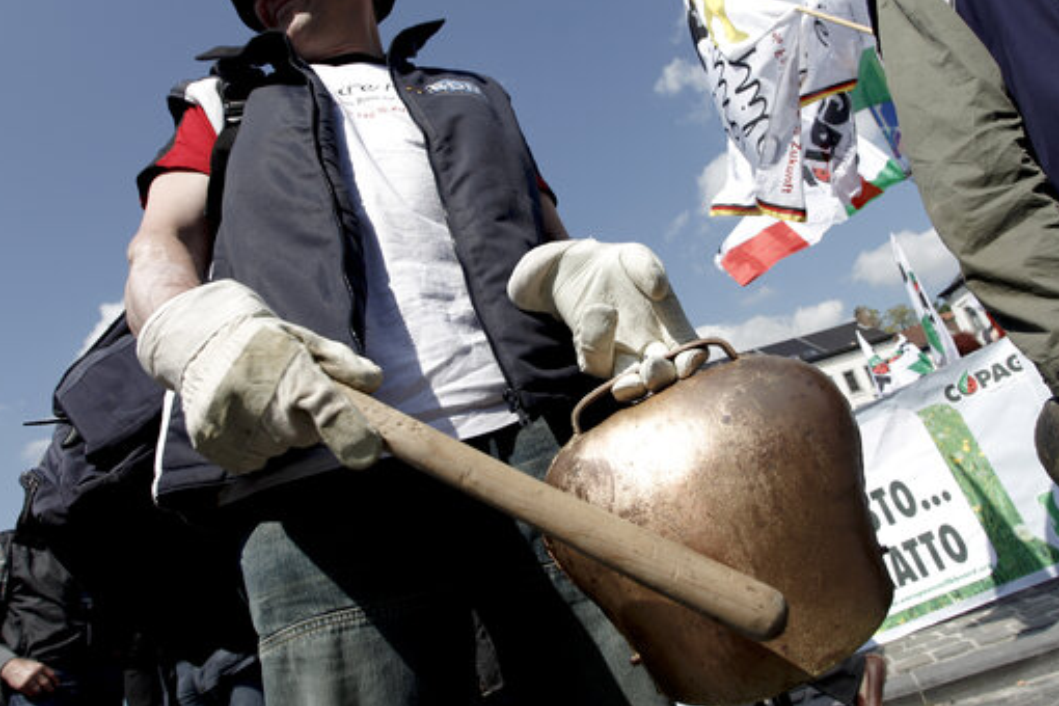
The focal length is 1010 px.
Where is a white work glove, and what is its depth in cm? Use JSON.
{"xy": [256, 378], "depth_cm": 88.9}
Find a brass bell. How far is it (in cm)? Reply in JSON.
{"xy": [742, 516], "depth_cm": 82.7}
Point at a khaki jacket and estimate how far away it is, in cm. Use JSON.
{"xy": [1010, 177], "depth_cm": 114.7}
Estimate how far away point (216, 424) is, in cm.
89.0
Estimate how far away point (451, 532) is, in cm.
104.0
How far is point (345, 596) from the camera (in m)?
0.957
